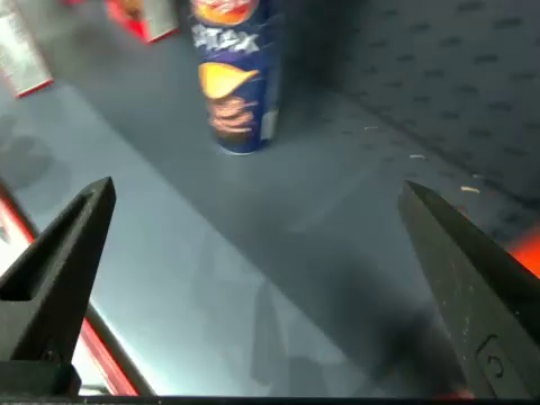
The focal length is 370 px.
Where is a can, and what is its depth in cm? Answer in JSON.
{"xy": [235, 28], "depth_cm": 27.3}
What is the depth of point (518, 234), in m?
0.30
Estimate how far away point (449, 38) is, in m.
0.27
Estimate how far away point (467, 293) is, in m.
0.09
